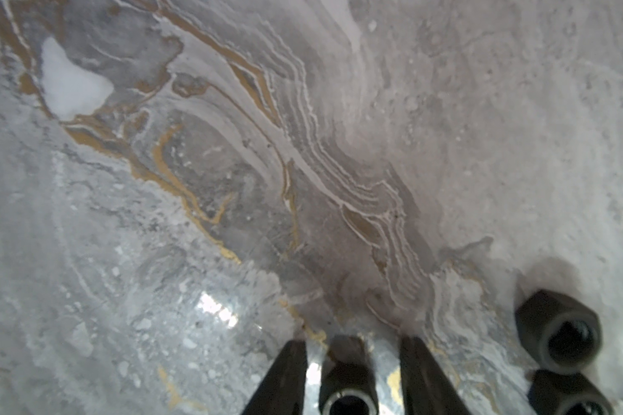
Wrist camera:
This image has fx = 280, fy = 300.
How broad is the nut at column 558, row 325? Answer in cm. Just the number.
2.2

